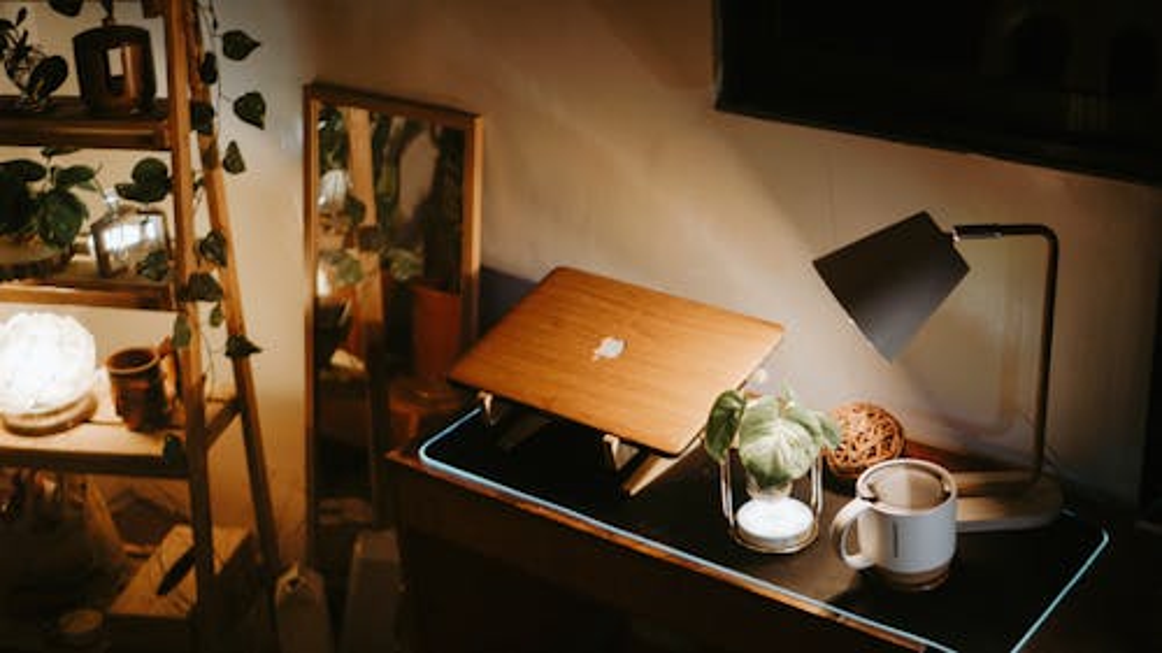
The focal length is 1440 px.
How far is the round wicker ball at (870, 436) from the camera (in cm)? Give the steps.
Opposite edges: (826, 454), (903, 454)
Real size ≈ 11.0 cm
Size in the image = 903 - 826 = 77 px
Depth = focal length · real size / size in the image = 1440 · 11.0 / 77 = 205.7 cm
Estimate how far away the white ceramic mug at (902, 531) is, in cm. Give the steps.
Opposite edges: (901, 457), (901, 587)
Real size ≈ 16.9 cm
Size in the image = 587 - 457 = 130 px
Depth = focal length · real size / size in the image = 1440 · 16.9 / 130 = 187.2 cm
